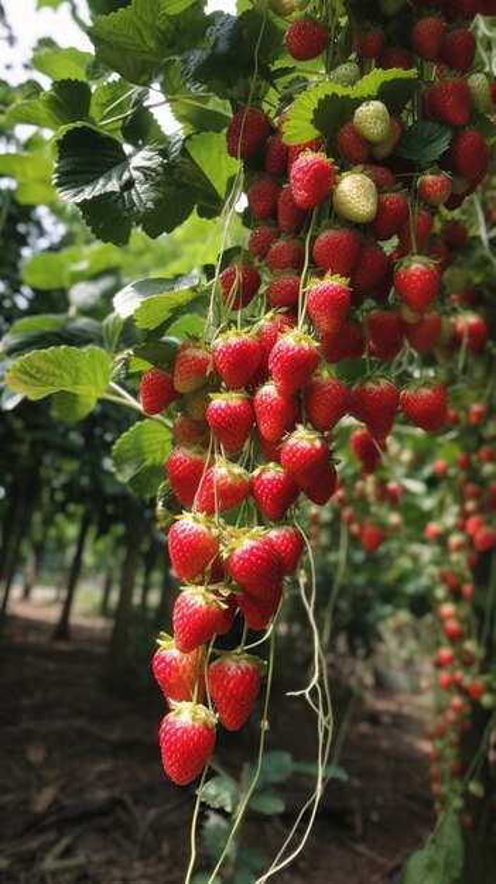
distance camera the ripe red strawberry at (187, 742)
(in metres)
0.459 metres, roughly.

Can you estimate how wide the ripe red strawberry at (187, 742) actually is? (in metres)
Just about 0.025 metres.

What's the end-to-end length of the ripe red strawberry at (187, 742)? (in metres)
About 0.037 metres.

